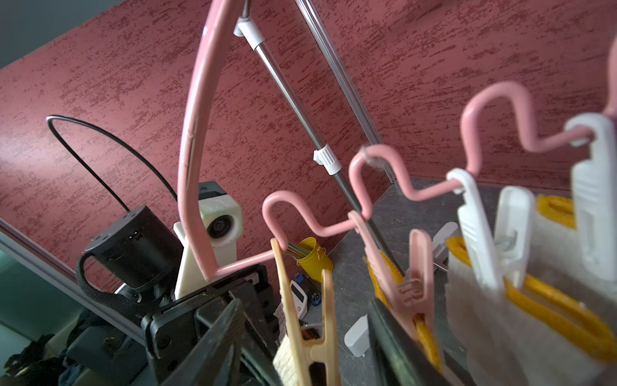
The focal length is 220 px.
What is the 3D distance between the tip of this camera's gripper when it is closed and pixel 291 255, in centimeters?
66.0

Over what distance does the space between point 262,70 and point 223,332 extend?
78.0 cm

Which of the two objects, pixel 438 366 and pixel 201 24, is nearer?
pixel 438 366

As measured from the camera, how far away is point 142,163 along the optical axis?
0.625 m

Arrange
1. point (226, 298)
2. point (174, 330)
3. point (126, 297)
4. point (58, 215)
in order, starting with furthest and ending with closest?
point (58, 215)
point (126, 297)
point (226, 298)
point (174, 330)

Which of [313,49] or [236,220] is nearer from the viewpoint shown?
[236,220]

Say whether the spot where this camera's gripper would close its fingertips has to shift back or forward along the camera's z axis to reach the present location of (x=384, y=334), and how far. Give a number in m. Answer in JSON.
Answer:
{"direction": "back", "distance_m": 0.020}

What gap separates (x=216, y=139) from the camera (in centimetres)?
69.4

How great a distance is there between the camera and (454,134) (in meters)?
0.641

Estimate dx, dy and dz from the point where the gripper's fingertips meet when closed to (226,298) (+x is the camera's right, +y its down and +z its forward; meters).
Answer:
(-0.063, 0.031, 0.077)

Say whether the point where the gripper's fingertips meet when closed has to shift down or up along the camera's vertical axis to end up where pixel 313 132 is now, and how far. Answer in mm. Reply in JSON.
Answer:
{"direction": "up", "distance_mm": 142}

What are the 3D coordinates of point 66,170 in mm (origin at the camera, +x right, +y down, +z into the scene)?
(-623, -43, 564)

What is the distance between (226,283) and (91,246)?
0.126 meters

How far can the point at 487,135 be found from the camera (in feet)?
1.869

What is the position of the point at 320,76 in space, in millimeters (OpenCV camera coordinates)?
(58, -389, 807)

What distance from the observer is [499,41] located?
429mm

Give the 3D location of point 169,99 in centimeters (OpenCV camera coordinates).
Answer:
(-39.6, -24.3, 63.2)

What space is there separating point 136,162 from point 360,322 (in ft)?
2.368

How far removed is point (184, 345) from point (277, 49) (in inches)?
31.38

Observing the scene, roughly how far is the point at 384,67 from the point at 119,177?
2.749 ft

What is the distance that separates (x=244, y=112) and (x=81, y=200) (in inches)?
19.74

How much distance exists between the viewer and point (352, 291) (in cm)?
64.4

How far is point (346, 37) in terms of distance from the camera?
27.96 inches

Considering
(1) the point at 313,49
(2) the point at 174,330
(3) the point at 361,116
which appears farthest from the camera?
(3) the point at 361,116

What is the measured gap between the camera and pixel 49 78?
531 millimetres

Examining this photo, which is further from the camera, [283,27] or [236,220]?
[283,27]

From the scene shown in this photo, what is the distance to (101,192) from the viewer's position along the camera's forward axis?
597mm
